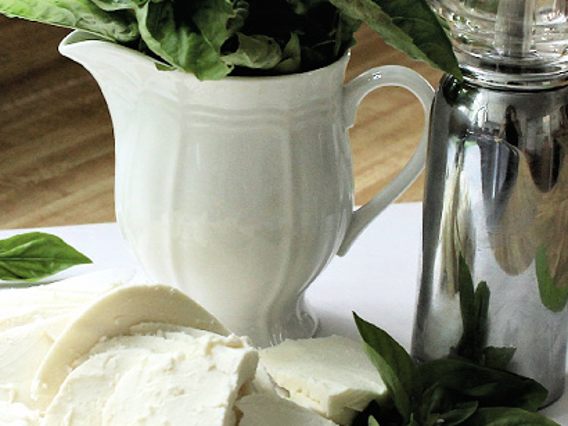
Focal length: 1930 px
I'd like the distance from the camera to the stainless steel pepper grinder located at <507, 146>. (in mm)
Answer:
around 590 mm
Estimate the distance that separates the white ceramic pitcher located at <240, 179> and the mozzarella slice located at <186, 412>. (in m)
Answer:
around 0.088 m
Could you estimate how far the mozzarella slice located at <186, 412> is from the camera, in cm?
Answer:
around 57.2 cm
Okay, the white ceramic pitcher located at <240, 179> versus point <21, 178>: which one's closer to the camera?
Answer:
the white ceramic pitcher located at <240, 179>
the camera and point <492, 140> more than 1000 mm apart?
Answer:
no
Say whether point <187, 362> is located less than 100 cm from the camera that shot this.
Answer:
yes
